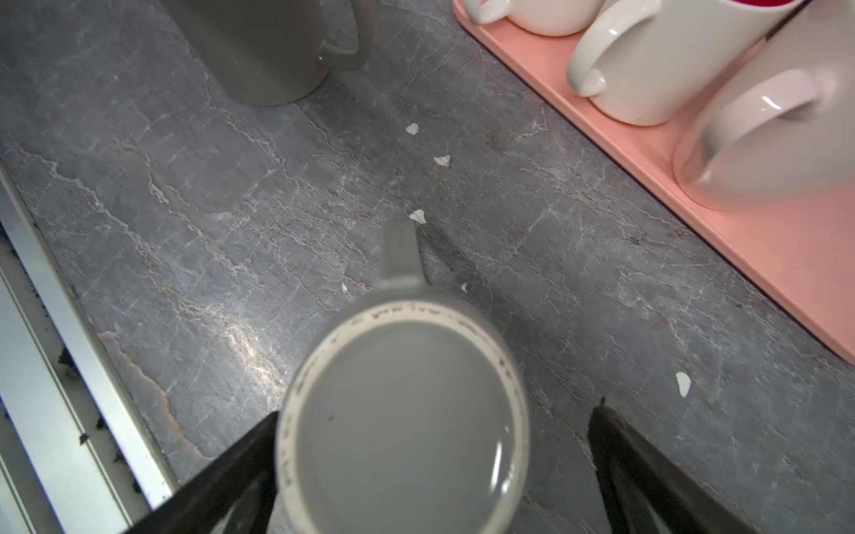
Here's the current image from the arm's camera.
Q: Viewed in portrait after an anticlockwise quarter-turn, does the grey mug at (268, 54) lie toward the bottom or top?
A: bottom
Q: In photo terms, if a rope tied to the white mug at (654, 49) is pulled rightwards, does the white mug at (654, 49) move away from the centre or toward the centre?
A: away from the centre
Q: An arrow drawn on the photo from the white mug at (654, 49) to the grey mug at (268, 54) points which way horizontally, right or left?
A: left
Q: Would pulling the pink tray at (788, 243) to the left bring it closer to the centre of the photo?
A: yes
